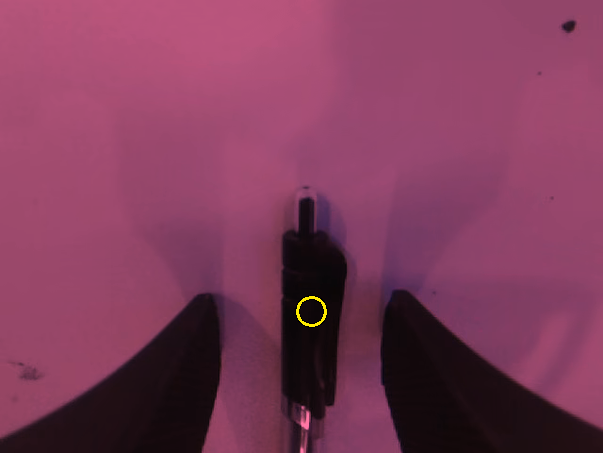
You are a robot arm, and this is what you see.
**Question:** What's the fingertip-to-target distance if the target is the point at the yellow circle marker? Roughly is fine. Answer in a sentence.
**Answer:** The point at the yellow circle marker is located 1 cm from the end effector's fingertips.

